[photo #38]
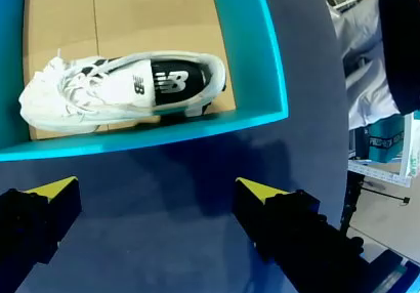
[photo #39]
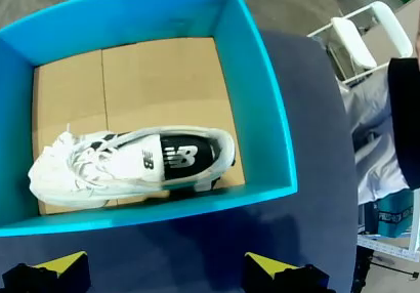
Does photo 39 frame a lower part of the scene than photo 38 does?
no

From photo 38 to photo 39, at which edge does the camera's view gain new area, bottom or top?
top

